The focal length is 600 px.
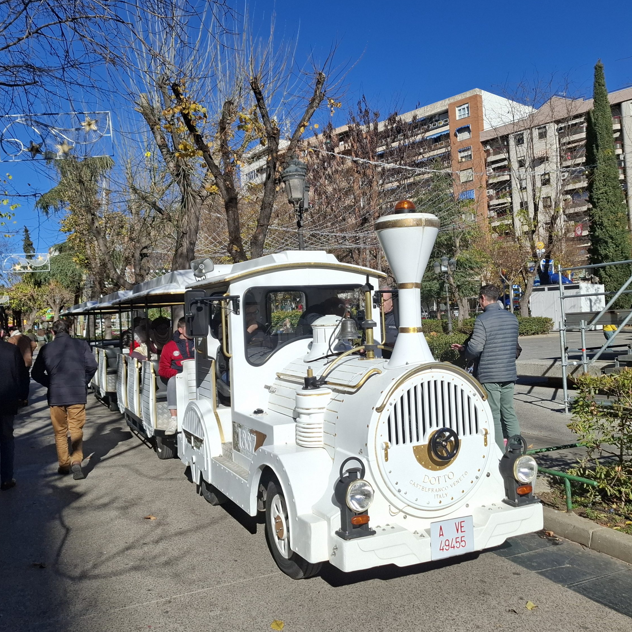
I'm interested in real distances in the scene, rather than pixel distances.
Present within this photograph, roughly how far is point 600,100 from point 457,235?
1074cm

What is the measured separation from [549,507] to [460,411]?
1805 mm

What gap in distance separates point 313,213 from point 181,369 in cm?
1510

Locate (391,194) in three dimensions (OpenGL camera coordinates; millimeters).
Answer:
(3016, 4842, -23963)

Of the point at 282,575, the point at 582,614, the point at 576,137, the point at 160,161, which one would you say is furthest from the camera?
the point at 576,137

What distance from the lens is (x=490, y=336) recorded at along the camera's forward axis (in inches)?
239

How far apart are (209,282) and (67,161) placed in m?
13.6

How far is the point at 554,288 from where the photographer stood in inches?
504

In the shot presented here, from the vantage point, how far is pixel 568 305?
97.6 ft

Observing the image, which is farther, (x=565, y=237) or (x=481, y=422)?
(x=565, y=237)

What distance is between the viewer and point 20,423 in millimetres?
12260

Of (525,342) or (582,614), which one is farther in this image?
(525,342)

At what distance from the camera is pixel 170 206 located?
18401 mm

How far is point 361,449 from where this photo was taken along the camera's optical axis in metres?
3.82

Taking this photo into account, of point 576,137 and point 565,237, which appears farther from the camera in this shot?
point 576,137

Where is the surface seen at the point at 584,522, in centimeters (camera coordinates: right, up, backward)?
(208, -159, -469)

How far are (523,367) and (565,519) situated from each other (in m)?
6.82

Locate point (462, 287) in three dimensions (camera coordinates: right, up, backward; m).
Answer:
(8.27, 1.60, -33.92)

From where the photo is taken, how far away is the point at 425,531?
3.80 meters

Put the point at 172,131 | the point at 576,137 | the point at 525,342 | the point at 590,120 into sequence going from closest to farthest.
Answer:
the point at 172,131
the point at 525,342
the point at 590,120
the point at 576,137

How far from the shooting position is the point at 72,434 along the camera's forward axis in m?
7.56

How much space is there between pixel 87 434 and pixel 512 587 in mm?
8469

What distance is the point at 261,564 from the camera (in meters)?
4.57
